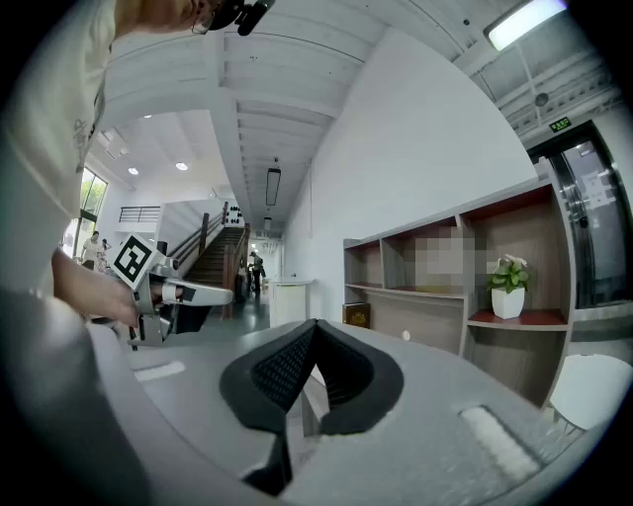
1. What's the distance from my viewpoint to the spot at pixel column 183, row 270?
282 centimetres
2. Based on this photo, what's the distance between the spot at pixel column 302, row 200 and the spot at pixel column 441, row 157?
241 centimetres
3. depth check: the spot at pixel column 302, row 200 vs the spot at pixel column 376, row 273, which is farther
The spot at pixel column 302, row 200
